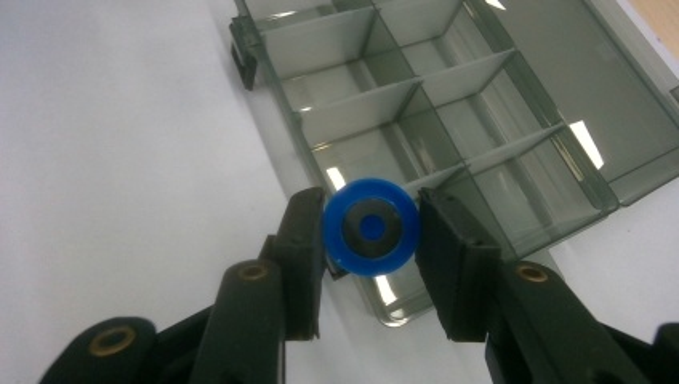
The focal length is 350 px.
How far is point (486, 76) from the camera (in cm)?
20.5
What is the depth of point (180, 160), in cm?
18.5
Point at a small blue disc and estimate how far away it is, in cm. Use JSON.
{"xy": [365, 189], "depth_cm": 9.0}
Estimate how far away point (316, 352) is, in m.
0.17
